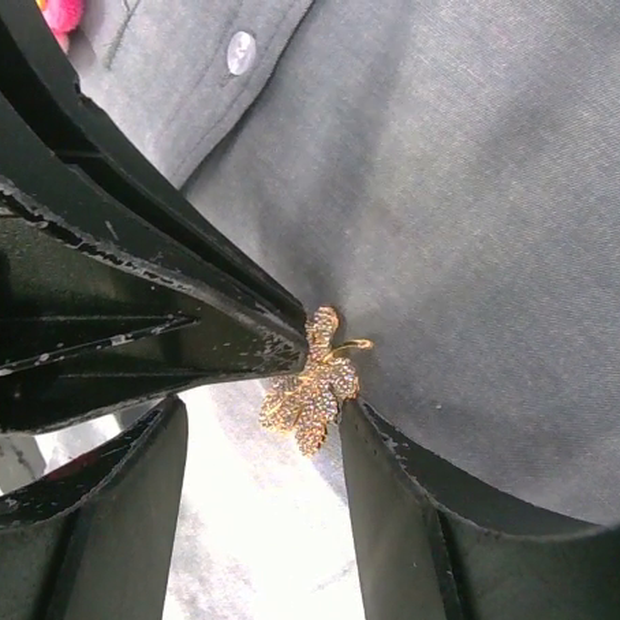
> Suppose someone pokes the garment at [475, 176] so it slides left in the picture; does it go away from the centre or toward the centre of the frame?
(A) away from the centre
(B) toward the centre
B
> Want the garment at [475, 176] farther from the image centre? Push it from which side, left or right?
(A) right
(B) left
B
